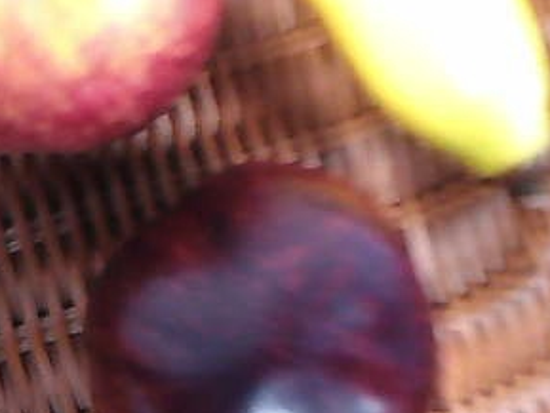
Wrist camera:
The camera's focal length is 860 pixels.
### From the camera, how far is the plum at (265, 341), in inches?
Around 5.1 in

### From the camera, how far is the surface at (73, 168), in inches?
Around 7.4 in

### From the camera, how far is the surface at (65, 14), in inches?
Around 4.9 in

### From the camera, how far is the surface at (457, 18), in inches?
Around 6.2 in

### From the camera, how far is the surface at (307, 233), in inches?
Around 5.4 in

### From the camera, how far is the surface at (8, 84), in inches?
Around 5.1 in

